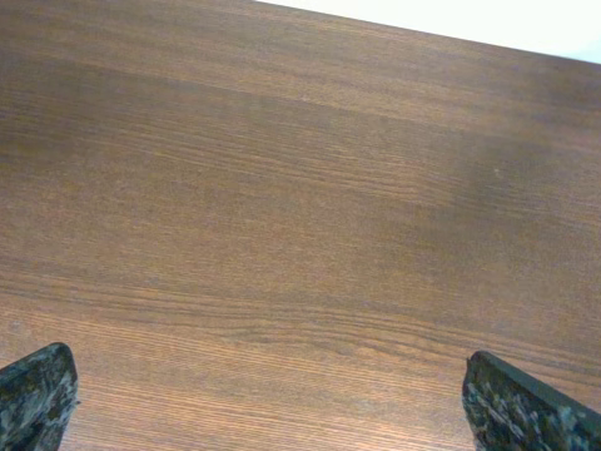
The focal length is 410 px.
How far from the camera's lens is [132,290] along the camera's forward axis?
37.5 cm

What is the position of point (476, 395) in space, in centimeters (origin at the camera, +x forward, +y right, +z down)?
(9.4, 4.0, 3.9)

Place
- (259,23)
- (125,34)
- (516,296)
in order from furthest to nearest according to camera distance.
(259,23) > (125,34) > (516,296)

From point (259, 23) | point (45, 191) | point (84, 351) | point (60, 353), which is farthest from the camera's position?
point (259, 23)

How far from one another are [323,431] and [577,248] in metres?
0.339

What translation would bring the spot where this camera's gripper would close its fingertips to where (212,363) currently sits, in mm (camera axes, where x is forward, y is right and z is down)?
(266, -74, 91)

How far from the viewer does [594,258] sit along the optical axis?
1.496ft

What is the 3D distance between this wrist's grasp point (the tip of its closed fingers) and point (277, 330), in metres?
0.293

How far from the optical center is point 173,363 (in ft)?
1.169

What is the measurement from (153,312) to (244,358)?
0.095m

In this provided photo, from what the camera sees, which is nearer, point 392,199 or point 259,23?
point 392,199

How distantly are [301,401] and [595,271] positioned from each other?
1.134ft

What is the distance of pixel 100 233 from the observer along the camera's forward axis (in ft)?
1.277

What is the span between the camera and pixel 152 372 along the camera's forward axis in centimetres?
35.1

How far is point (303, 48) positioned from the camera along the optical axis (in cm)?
51.0

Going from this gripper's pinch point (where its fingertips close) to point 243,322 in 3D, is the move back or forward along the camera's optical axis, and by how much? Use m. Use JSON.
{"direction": "forward", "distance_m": 0.283}

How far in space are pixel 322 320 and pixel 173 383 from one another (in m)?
0.146

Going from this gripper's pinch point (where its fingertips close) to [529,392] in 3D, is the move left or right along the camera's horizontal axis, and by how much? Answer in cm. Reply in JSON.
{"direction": "right", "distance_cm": 4.8}

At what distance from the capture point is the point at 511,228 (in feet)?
1.495

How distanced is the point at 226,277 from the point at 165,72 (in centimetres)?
25.9

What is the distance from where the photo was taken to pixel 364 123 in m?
0.480

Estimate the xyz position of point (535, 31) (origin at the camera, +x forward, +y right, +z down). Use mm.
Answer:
(533, 300, -248)

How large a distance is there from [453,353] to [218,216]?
0.267m

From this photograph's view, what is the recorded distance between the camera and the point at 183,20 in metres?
0.501

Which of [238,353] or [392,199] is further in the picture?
[392,199]

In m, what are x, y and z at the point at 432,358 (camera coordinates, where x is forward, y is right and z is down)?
(0.391, 0.125, 0.127)

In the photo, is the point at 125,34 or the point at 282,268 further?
the point at 125,34
